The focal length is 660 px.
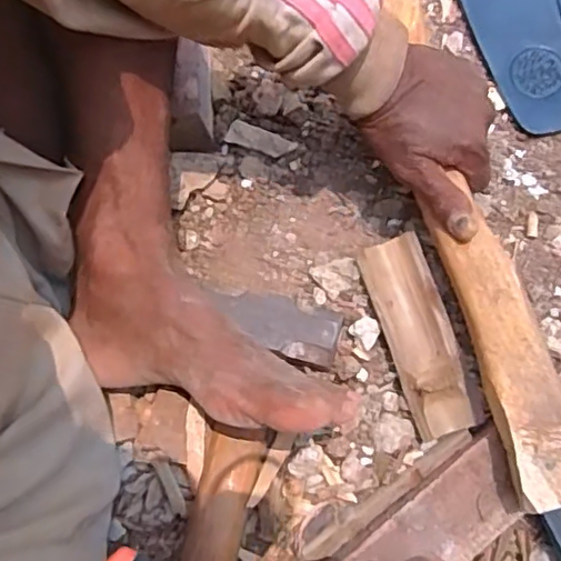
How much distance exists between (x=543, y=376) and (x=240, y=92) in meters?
0.324

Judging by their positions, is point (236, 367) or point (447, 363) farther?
point (447, 363)

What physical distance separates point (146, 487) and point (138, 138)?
247 mm

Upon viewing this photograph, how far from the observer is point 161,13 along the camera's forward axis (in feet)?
1.267

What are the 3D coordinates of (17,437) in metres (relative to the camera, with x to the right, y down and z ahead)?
(-0.163, 0.098, 0.423)

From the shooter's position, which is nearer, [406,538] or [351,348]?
[406,538]

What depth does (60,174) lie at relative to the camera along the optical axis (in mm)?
437

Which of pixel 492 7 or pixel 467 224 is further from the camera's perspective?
pixel 492 7

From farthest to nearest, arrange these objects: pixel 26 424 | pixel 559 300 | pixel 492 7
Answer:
pixel 492 7 > pixel 559 300 > pixel 26 424

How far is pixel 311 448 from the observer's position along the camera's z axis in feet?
1.573

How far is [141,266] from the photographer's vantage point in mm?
448

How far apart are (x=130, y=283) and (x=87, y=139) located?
95mm

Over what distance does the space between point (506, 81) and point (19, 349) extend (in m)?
0.424

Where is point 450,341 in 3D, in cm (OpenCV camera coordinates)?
(12.4, 4.5, 47.2)

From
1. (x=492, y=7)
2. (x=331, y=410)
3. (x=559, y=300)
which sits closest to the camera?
(x=331, y=410)

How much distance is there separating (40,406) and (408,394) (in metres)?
0.250

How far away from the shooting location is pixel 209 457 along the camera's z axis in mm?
467

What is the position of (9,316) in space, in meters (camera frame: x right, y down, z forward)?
(-0.158, 0.022, 0.405)

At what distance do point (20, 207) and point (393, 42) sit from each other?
25.9 cm

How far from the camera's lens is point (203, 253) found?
552 millimetres

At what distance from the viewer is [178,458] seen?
488 millimetres

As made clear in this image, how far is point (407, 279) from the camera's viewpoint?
48.7 cm

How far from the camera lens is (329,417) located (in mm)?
378
